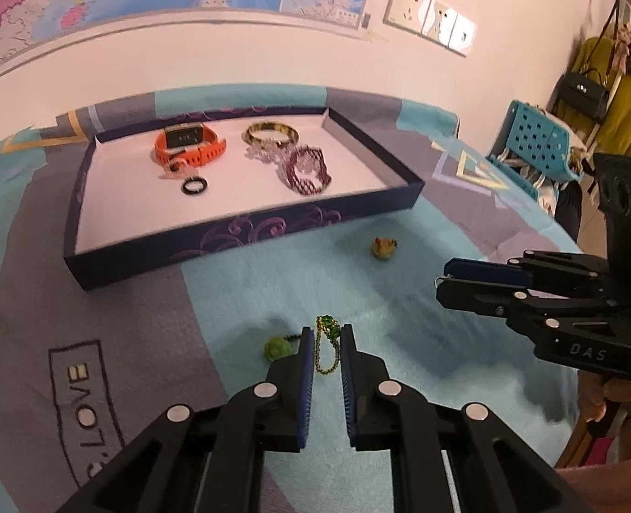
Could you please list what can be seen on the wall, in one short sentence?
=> A colourful map-like poster and a white panel of switches or sockets are on the wall.
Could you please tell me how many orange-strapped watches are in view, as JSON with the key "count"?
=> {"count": 1}
So how far is the point at (327, 326) from the blue chair at (536, 147)? Tell me briefly.
=> 905mm
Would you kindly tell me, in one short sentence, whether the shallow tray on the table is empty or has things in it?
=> The tray has several things in it.
Tell me the distance from the viewpoint to the point at (327, 326). Tell me briefly.
=> It's about 130mm away.
